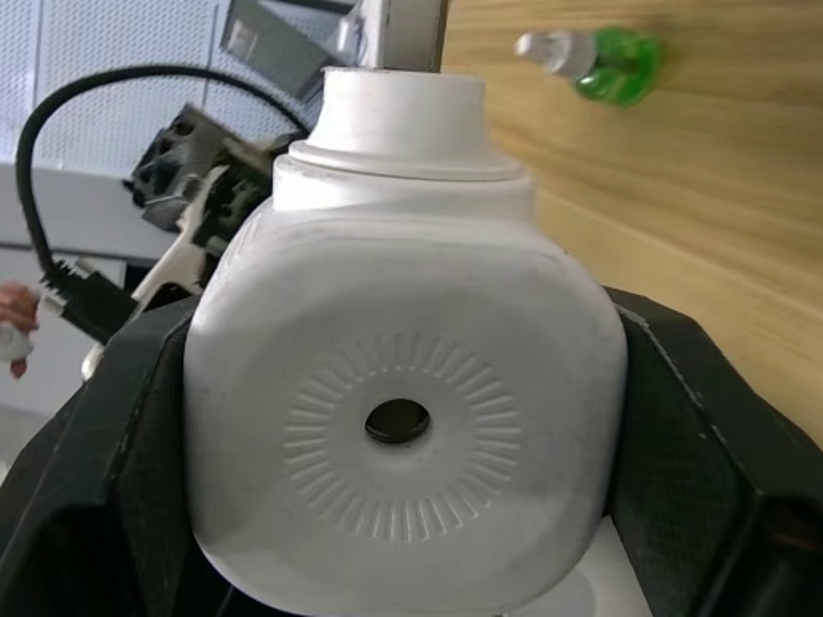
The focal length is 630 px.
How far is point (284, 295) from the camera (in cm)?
7.2
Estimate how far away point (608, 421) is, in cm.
7.7
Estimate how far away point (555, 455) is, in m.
0.077
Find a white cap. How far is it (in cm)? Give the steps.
Pixel: (565, 53)
Edges: (556, 31), (556, 74)
Apparent span = 74 - 31 = 43 px
Physical span ≈ 2.5 cm
Depth = focal length × physical span / apparent span = 630 × 2.5 / 43 = 36.6 cm
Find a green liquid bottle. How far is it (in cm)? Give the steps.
Pixel: (611, 64)
Edges: (517, 44), (654, 74)
Apparent span = √((654 - 517)² + (74 - 44)²) = 140 px
Physical span ≈ 8.1 cm
Depth = focal length × physical span / apparent span = 630 × 8.1 / 140 = 36.5 cm
